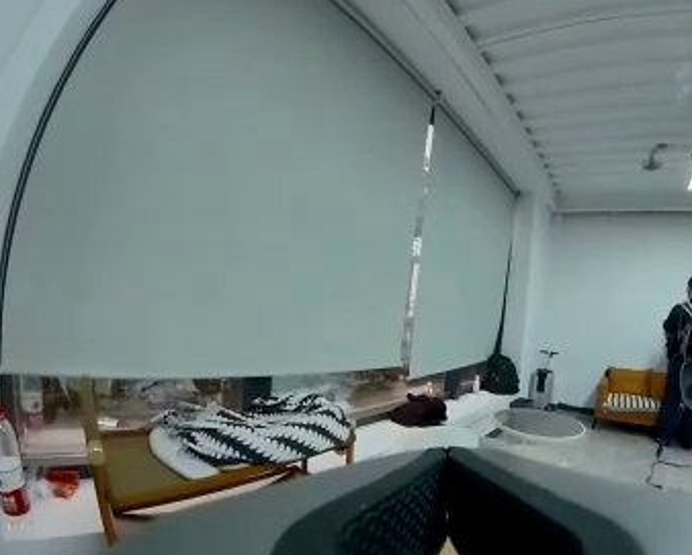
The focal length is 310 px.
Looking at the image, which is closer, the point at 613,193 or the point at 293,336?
the point at 293,336

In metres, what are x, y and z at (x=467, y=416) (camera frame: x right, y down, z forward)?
(0.825, 1.009, 1.951)

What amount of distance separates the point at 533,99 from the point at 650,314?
291.4cm

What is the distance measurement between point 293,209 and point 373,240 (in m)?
0.479

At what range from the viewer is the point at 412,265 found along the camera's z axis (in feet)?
5.990

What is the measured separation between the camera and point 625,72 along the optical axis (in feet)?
4.440

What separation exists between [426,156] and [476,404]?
1928 mm

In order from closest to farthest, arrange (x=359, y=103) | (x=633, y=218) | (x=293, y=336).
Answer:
1. (x=293, y=336)
2. (x=359, y=103)
3. (x=633, y=218)

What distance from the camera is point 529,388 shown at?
120.52 inches

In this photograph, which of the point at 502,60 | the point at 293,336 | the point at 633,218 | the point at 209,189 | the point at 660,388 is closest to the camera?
the point at 209,189

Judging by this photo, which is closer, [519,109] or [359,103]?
[359,103]

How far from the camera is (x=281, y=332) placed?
1.270 m

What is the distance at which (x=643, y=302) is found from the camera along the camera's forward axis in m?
2.568

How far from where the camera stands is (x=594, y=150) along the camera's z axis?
2.308 meters

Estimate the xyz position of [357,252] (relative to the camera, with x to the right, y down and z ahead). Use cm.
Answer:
(5.3, -12.1, 153.9)

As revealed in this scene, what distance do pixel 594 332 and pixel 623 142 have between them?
91.70 inches

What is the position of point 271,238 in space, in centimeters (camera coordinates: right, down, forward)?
(-29.1, -15.0, 124.4)

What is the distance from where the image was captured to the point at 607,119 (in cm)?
185.5

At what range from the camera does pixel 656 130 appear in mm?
1655

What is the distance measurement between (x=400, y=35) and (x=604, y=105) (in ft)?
5.672

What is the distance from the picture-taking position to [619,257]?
288.3 centimetres

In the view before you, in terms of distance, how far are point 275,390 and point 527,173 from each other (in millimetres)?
2990

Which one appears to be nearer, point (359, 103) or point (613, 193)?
point (359, 103)
